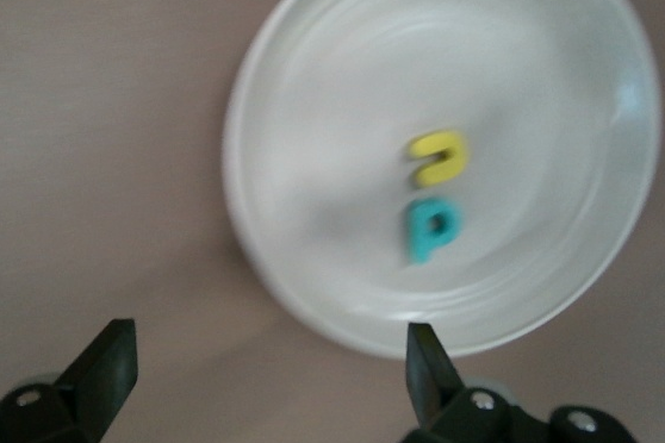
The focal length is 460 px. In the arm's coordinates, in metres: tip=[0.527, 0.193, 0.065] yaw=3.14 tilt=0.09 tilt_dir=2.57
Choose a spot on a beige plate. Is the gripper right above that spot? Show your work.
Beige plate: at (315, 57)
Spot straight below the gripper: (273, 281)
Gap right in the image ≈ 0.022 m
Gap up in the image ≈ 0.099 m
Image right, in the arm's axes = (cos(yaw), sin(yaw)) = (cos(3.14), sin(3.14)) = (-1.000, 0.002)
Image up, in the arm's axes = (-sin(yaw), cos(yaw)) = (-0.002, -1.000)
Move = gap right × image right + gap up × image up = 0.022 × (-1.000, 0.002) + 0.099 × (-0.002, -1.000) = (-0.022, -0.099) m
New position = tip + move = (0.527, 0.193) + (-0.022, -0.099) = (0.505, 0.094) m
Distance to move = √((-0.022)² + (-0.099)²) = 0.101 m
Lined up (within 0.02 m)? 0.101 ≥ 0.02, so no
